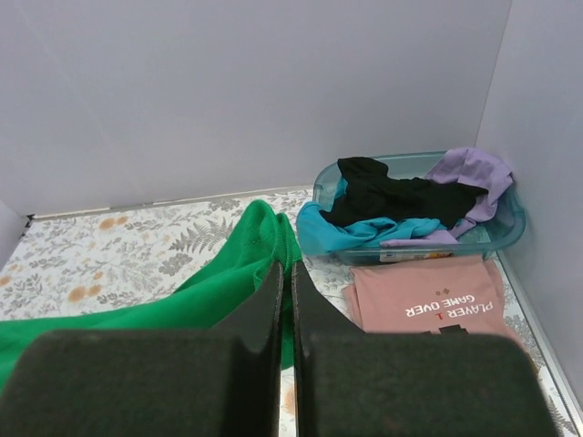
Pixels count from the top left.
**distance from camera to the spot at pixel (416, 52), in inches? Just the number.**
25.2

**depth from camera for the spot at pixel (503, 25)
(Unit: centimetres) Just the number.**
60.5

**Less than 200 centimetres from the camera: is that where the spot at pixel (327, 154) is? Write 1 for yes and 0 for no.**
1

